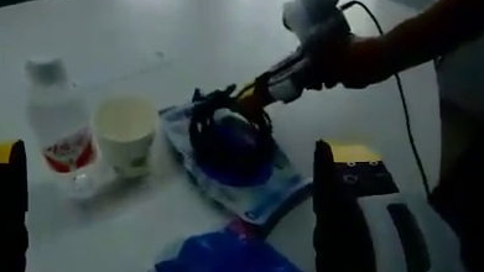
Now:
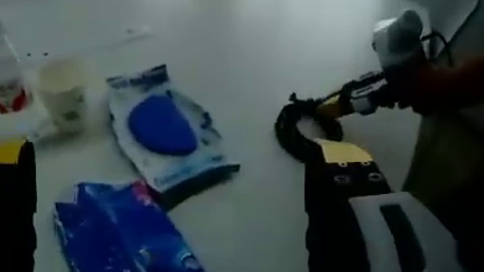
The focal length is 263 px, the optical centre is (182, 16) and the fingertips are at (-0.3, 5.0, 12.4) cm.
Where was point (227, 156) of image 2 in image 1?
[303, 175]
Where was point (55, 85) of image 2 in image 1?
[120, 132]
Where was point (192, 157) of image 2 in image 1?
[271, 183]
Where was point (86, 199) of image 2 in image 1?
[195, 254]
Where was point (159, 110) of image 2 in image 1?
[225, 141]
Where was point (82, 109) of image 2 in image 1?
[149, 152]
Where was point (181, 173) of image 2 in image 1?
[270, 202]
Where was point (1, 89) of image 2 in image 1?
[65, 147]
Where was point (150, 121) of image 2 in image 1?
[221, 154]
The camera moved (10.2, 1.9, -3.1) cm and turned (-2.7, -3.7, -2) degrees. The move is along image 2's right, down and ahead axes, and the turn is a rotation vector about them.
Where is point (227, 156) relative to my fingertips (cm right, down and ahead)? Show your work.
In image 1: (303, 175)
Lens distortion: too large to triangulate
Depth ≈ 28.3 cm
Right of the camera ≈ 5.5 cm
Down from the camera ≈ 17.1 cm
Offset = (right, down, depth) - fingertips = (5.5, 17.1, 28.3) - (-0.3, 5.0, 12.4) = (5.8, 12.1, 15.9) cm
Between the fingers? no
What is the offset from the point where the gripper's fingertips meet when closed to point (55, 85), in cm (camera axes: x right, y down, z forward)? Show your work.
In image 1: (120, 132)
Lens distortion: too large to triangulate
Depth ≈ 27.9 cm
Right of the camera ≈ -15.2 cm
Down from the camera ≈ 8.3 cm
Offset = (right, down, depth) - fingertips = (-15.2, 8.3, 27.9) - (-0.3, 5.0, 12.4) = (-14.9, 3.3, 15.5) cm
Between the fingers? no
